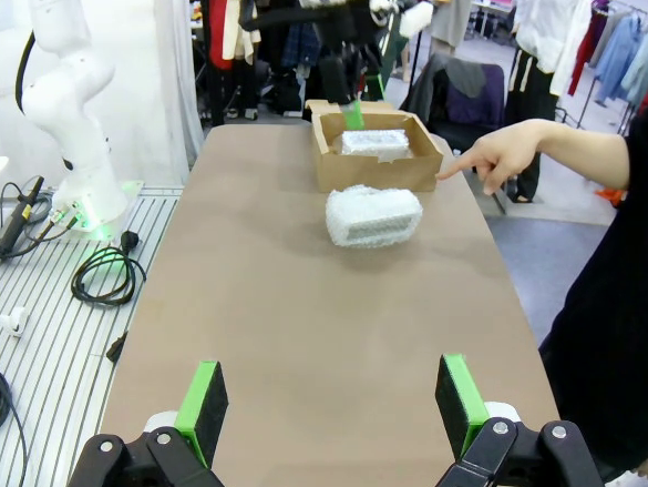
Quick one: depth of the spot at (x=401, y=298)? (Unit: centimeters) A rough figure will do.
about 59 cm
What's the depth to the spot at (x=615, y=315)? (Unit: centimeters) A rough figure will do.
about 48 cm
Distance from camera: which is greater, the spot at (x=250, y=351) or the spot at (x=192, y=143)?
the spot at (x=192, y=143)
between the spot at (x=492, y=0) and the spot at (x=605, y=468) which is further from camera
the spot at (x=492, y=0)
